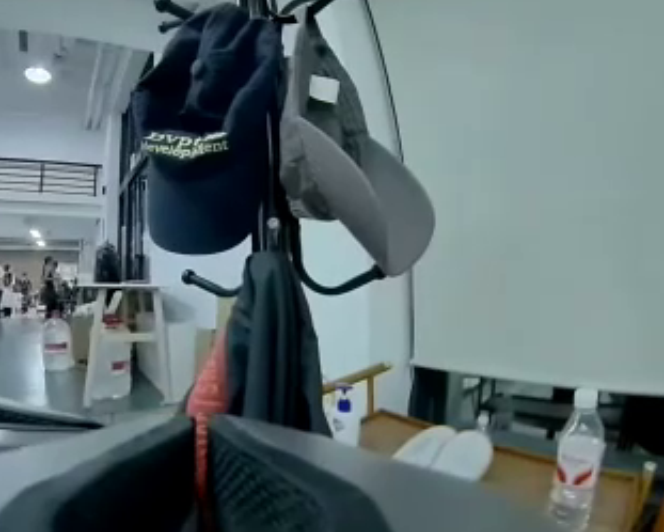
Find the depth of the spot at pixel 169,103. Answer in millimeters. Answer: 271
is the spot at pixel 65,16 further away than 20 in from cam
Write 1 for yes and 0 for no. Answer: 1
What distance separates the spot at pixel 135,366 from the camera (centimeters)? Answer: 213.7
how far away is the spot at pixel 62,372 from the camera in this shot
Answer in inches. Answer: 74.9
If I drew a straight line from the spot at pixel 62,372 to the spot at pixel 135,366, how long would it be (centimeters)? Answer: 64.6
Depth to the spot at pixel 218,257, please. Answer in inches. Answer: 65.6
